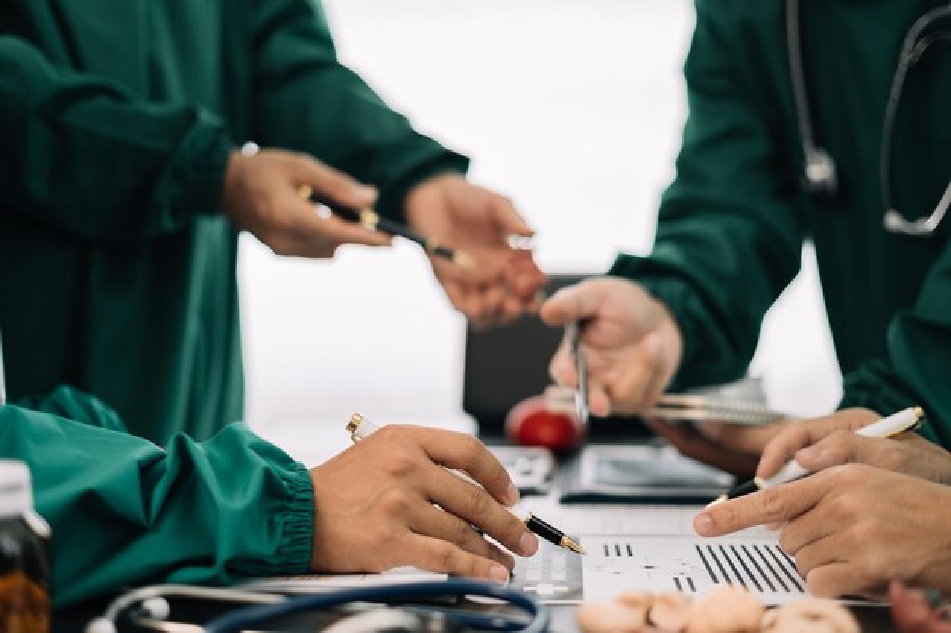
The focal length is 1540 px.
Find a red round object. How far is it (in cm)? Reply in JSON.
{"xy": [543, 425], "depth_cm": 124.2}
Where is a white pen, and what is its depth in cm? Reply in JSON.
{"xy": [517, 510], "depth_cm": 78.9}
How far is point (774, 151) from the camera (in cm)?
123.1
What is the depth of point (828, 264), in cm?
118.7
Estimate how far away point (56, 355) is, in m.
1.052
